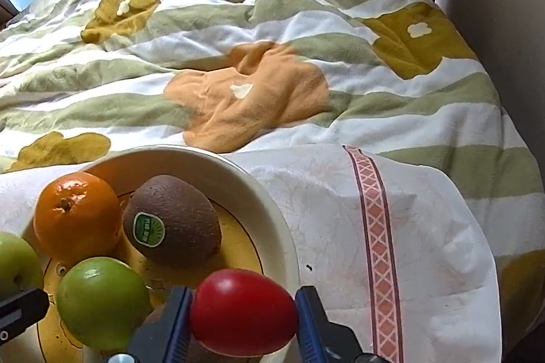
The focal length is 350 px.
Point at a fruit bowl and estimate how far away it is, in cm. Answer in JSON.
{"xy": [255, 232], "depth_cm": 20.7}
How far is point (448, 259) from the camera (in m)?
0.180
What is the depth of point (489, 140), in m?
0.381
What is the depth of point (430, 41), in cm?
51.6
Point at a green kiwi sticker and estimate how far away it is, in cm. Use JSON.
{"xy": [148, 226], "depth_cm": 18.7}
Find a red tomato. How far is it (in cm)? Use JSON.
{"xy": [242, 313], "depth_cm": 10.1}
